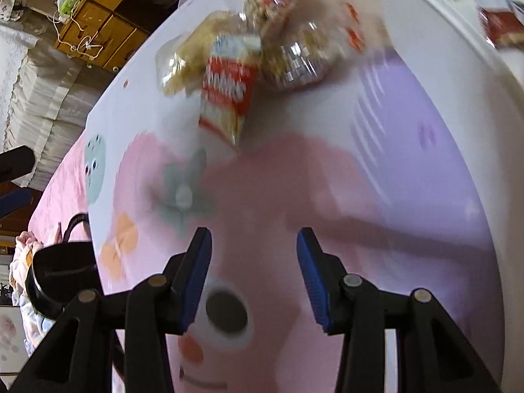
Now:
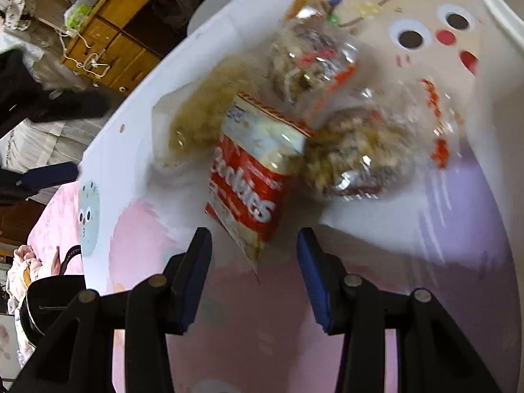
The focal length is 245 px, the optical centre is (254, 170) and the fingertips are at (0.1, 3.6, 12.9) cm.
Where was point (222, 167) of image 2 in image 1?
[211, 78]
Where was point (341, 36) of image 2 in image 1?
out of view
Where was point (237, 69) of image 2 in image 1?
[220, 18]
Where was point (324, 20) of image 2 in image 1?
out of view
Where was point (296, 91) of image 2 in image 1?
[260, 22]
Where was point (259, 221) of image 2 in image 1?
[236, 102]
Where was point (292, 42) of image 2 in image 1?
out of view
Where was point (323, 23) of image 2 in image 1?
out of view
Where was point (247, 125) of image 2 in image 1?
[227, 43]
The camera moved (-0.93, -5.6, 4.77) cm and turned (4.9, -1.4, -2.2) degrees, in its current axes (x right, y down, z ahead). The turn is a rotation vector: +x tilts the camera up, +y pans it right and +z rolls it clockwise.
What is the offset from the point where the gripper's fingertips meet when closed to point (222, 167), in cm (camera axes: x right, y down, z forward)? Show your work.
Match in image 1: (211, 78)
Lens distortion: too large to triangulate
Depth ≈ 12.6 cm
Right of the camera = (x - centre x) * depth / focal length = (222 - 254) * 12.6 / 245 = -1.6 cm
Down from the camera = (y - centre y) * depth / focal length = (167 - 170) * 12.6 / 245 = -0.2 cm
Offset = (right, down, depth) - fingertips = (-1.6, -0.2, 12.6) - (0.1, 3.6, 12.9) = (-1.7, -3.8, -0.3) cm
Would closing now pinch that exact spot? no
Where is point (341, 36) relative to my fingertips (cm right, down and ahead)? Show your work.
Match in image 1: out of view, so can't triangulate
Depth ≈ 11.6 cm
Right of the camera ≈ 4.9 cm
Down from the camera ≈ -7.5 cm
Offset = (right, down, depth) - fingertips = (4.9, -7.5, 11.6) - (0.1, 3.6, 12.9) = (4.8, -11.1, -1.3) cm
Would closing now pinch that exact spot? no
